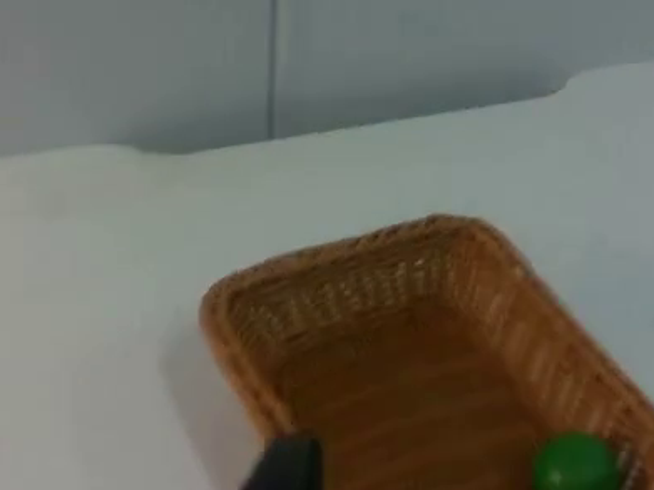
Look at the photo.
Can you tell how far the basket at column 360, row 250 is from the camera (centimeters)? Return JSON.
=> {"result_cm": 61.8}
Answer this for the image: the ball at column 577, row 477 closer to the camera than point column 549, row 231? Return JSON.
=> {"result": true}
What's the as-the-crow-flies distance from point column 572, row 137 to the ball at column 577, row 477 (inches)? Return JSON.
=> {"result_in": 15.7}
